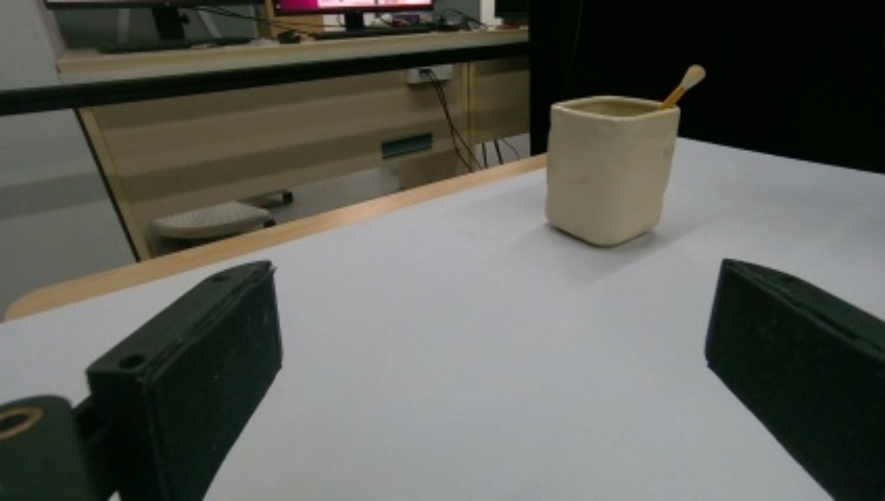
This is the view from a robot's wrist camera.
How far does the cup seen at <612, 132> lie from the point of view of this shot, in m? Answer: Approx. 0.328 m
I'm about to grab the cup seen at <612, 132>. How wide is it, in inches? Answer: Approx. 3.8 in
